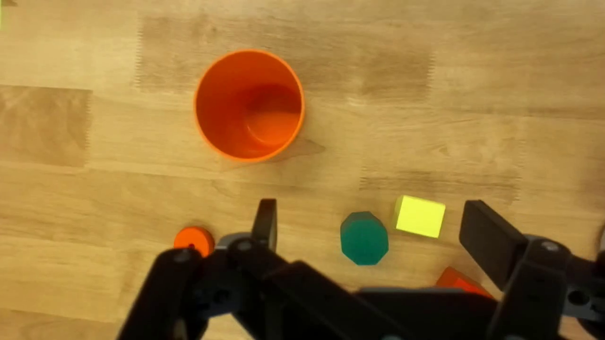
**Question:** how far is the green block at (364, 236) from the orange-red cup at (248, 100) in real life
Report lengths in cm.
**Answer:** 15.7 cm

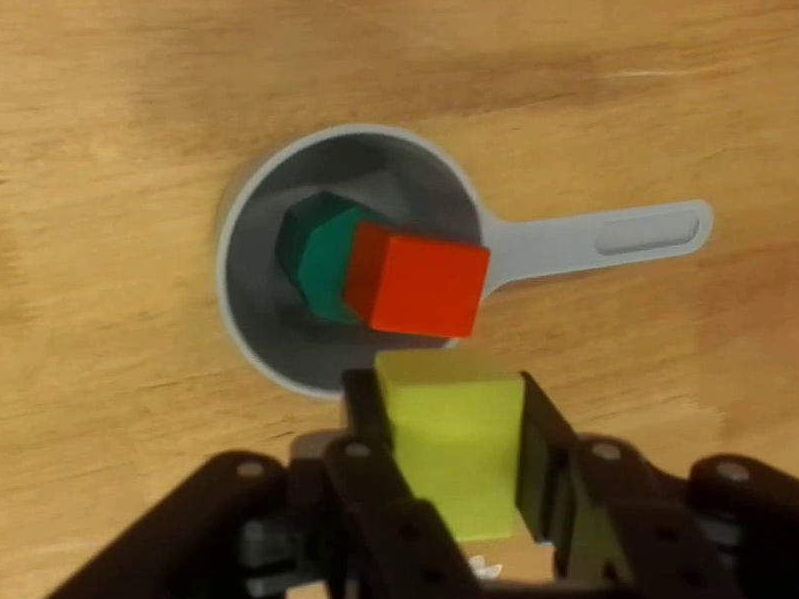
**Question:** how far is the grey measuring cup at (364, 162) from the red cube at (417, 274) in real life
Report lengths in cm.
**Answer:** 6.7 cm

